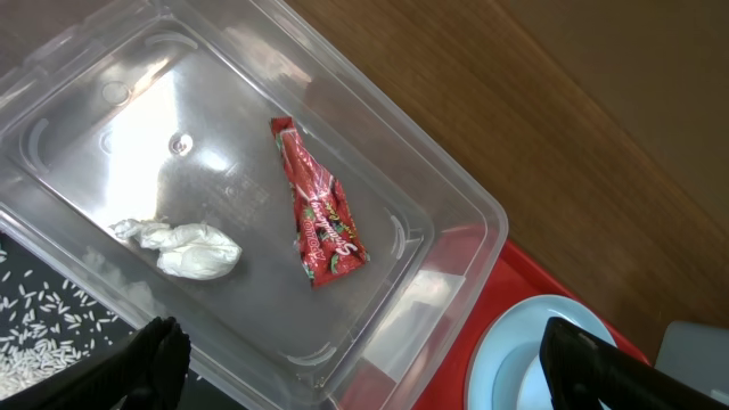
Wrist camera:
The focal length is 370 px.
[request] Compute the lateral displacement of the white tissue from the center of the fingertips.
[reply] 0.111 meters to the left
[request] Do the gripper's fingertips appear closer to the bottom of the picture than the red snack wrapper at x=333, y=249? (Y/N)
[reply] Y
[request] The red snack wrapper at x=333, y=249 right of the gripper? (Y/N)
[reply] N
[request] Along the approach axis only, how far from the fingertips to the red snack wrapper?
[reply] ~0.180 meters
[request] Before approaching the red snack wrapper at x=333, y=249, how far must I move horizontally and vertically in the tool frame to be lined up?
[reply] 0.026 meters to the left and 0.090 meters down
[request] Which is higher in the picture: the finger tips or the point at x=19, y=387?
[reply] the finger tips
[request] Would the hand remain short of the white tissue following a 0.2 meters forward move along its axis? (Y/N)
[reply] N
